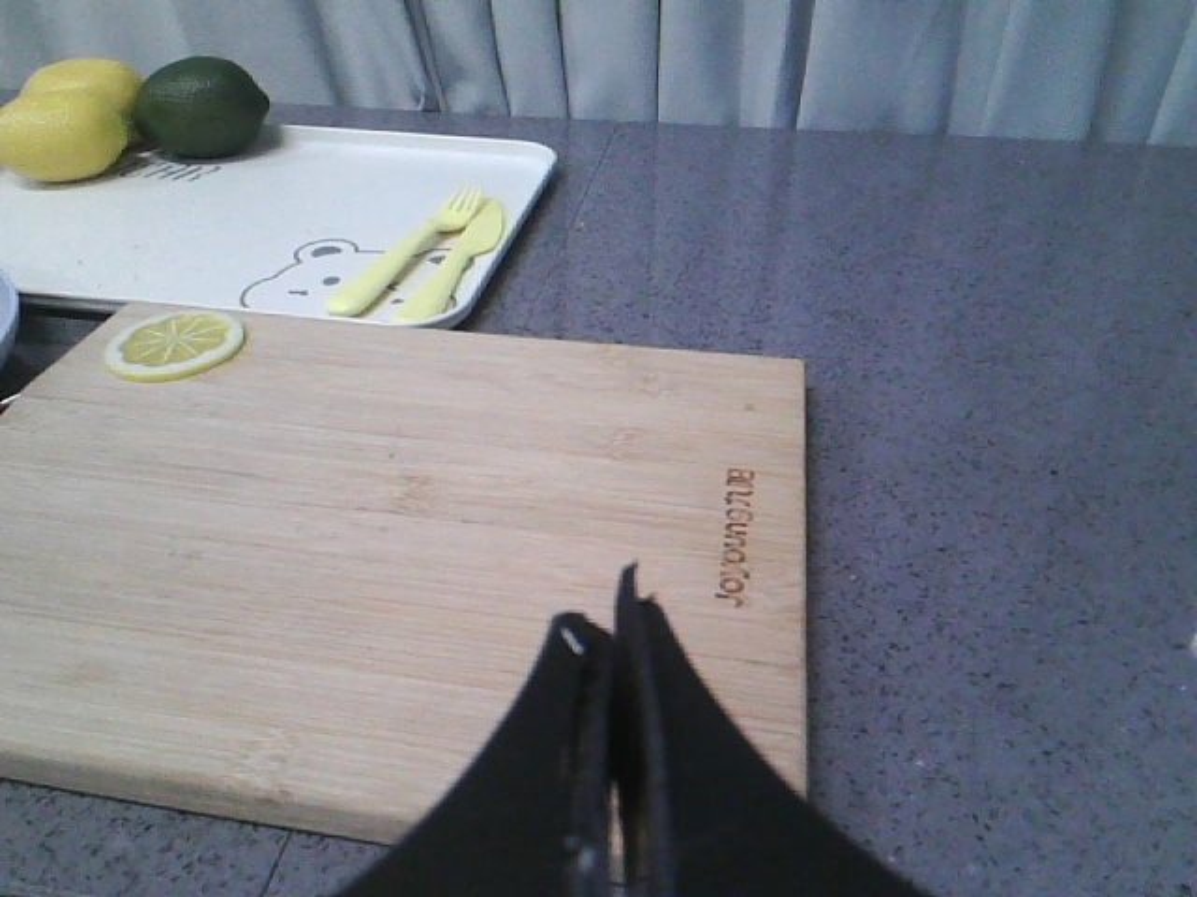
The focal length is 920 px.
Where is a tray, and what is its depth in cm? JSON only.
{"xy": [259, 232], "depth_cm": 55.1}
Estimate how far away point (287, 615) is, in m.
0.29
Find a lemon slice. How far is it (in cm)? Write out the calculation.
Pixel: (180, 344)
Edge pixels: (107, 346), (240, 346)
Size in the image = 240 - 107 = 133 px
Real size ≈ 6.0 cm
Distance from the camera = focal length * real size / size in the image = 920 * 6.0 / 133 = 41.5 cm
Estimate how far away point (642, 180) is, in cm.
63.2
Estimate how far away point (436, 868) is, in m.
0.07
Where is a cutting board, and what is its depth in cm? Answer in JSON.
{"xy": [288, 565], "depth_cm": 30.8}
